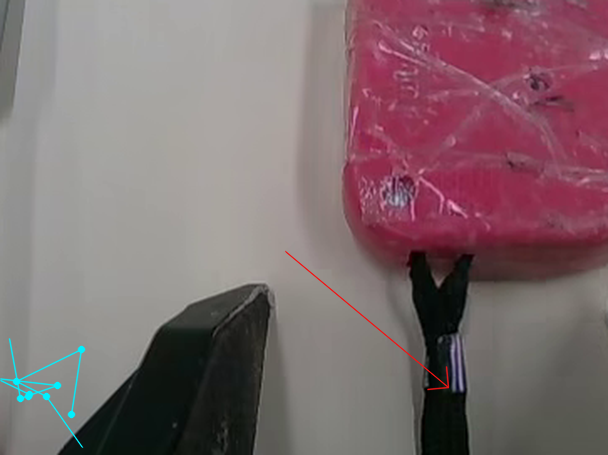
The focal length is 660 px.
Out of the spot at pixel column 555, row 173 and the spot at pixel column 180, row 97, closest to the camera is the spot at pixel column 555, row 173.
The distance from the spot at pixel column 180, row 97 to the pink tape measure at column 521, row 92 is 2.3 inches.
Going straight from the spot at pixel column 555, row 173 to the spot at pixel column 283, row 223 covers 1.7 inches.
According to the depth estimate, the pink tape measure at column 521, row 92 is 4.0 inches from the camera.
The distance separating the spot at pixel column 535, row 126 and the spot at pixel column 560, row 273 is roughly 0.9 inches.
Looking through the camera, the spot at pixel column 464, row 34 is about 4.2 inches away.
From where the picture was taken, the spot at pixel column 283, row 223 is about 4.3 inches away.
